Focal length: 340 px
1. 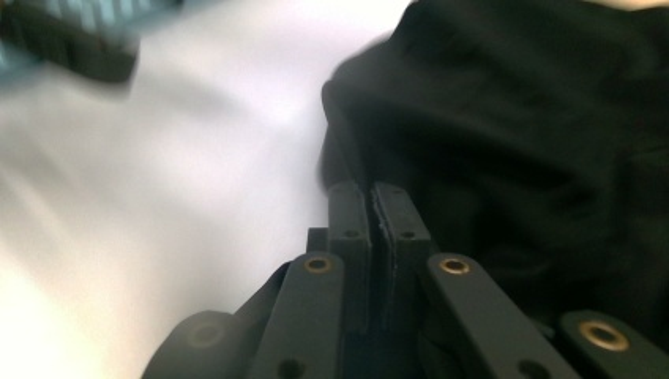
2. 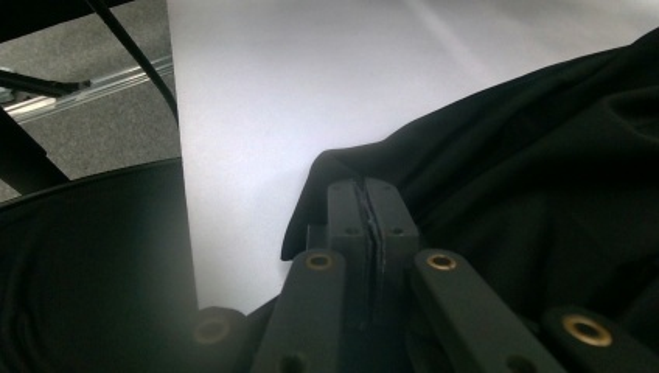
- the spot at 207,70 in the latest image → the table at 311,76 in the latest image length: 52 mm
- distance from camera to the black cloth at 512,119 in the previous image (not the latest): 192 mm
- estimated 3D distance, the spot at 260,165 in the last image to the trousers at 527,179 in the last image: 98 mm
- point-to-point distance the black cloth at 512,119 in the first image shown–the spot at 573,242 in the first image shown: 87 mm
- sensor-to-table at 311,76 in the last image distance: 158 mm
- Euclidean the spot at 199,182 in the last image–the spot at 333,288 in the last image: 95 mm
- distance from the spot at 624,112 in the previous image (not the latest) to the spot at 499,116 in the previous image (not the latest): 67 mm
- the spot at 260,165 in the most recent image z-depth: 139 mm
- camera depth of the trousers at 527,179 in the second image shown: 110 mm
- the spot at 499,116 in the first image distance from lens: 193 mm
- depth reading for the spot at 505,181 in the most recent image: 107 mm
